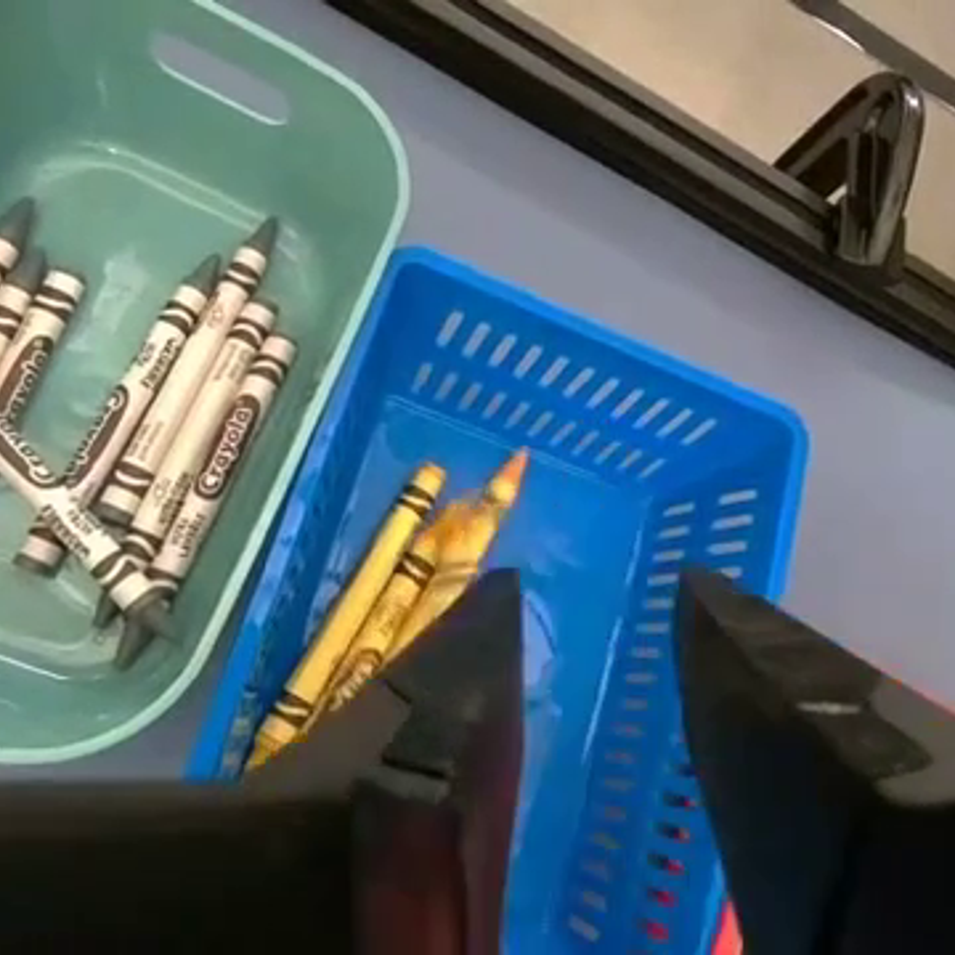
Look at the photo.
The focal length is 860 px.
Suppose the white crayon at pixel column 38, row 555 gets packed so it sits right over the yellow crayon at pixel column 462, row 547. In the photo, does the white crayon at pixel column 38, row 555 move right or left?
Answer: right
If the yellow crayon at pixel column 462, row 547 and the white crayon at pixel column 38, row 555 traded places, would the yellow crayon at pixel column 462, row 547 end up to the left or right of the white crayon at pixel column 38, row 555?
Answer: left
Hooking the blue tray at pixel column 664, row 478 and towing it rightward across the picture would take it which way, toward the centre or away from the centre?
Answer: away from the centre
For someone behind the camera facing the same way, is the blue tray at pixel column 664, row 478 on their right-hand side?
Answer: yes
